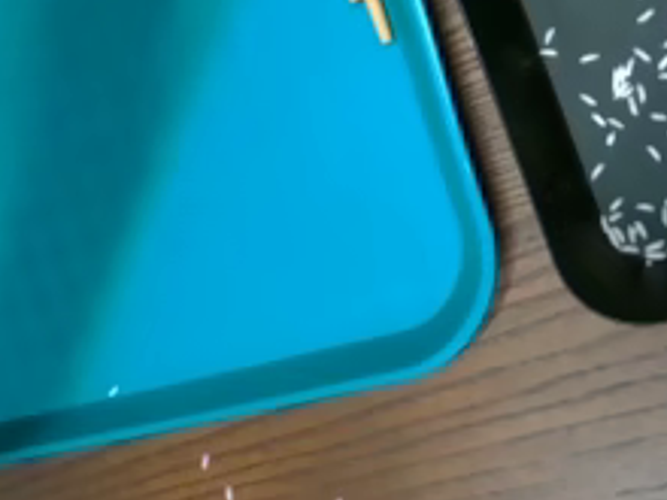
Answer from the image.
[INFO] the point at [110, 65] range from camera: 38.9 centimetres
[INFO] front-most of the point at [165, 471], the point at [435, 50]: the point at [435, 50]
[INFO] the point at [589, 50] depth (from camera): 31.6 centimetres
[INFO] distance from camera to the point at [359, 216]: 36.3 centimetres
